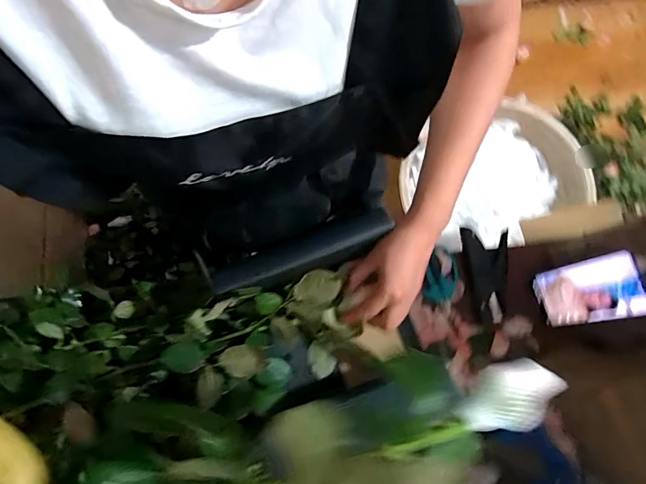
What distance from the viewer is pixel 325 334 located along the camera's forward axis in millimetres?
502

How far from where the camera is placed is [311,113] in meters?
0.262

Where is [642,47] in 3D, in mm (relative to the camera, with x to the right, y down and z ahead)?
(1427, -869, 1718)

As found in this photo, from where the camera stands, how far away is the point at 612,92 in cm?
173.5

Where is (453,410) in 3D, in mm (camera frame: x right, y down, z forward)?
(79, 102, 241)

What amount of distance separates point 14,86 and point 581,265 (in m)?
0.622

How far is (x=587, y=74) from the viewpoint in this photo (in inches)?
68.43

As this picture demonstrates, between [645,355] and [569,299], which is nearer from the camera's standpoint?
[645,355]

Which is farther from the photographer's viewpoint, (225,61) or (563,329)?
(563,329)

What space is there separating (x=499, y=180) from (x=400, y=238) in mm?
915

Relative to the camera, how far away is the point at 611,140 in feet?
5.206

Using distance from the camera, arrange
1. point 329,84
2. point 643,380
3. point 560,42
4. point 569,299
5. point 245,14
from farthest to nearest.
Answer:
point 560,42 → point 569,299 → point 643,380 → point 329,84 → point 245,14

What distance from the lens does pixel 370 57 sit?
24.7cm

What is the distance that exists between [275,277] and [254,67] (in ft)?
1.044

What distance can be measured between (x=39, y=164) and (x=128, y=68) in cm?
8.9

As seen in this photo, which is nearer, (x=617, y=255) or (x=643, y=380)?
(x=643, y=380)

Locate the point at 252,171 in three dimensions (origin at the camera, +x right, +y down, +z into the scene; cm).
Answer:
(-5.5, -5.6, 31.9)

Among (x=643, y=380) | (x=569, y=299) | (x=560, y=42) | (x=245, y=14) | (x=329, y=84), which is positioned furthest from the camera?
(x=560, y=42)

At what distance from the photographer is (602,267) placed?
513 mm

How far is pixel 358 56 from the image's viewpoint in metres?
0.249

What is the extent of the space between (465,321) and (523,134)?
0.994 meters

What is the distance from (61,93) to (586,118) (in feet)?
6.312

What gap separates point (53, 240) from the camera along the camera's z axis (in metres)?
1.395
